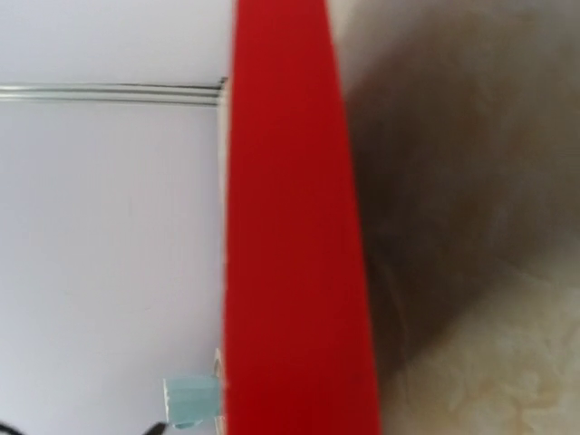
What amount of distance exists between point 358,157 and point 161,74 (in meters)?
0.680

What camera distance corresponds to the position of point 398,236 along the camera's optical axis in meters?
0.288

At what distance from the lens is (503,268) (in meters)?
0.200

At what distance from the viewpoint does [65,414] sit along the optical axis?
2.556 feet

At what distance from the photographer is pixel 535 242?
0.182 m

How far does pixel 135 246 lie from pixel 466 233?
761 mm

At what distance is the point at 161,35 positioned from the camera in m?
0.761

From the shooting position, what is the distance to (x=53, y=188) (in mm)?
852

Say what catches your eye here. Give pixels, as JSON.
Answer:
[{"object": "blurred red bar", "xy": [290, 227]}]

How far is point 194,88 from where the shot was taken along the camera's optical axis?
0.955 meters

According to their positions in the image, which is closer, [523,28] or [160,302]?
[523,28]

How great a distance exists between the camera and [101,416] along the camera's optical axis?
79.8 centimetres

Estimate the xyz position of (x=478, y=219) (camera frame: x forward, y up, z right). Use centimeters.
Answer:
(21.7, -0.1, 9.5)

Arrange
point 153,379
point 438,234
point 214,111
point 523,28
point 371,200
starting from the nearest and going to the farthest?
point 523,28 < point 438,234 < point 371,200 < point 153,379 < point 214,111

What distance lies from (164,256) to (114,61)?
0.391 metres

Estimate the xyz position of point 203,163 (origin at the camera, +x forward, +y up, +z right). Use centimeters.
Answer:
(95.6, 11.4, -17.1)

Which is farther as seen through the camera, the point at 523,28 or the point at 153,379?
the point at 153,379

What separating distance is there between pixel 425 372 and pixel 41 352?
0.773 metres
